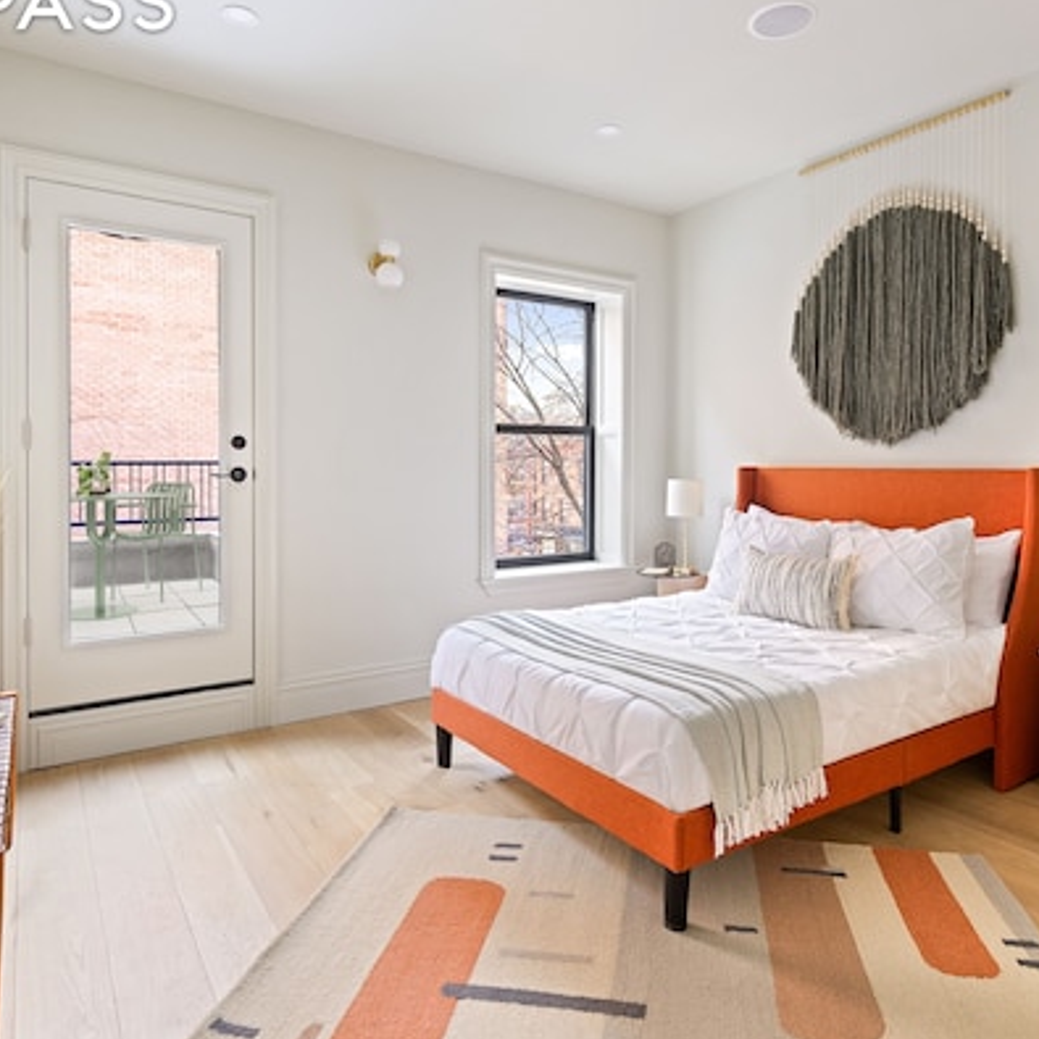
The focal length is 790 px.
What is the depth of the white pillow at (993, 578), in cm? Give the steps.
Opposite edges: (998, 533), (982, 628)
Actual size ≈ 38.5 cm
Apparent size = √((998 − 982)² + (628 − 533)²) = 96 px
Distance = focal length × actual size / apparent size = 790 × 38.5 / 96 = 316.8 cm
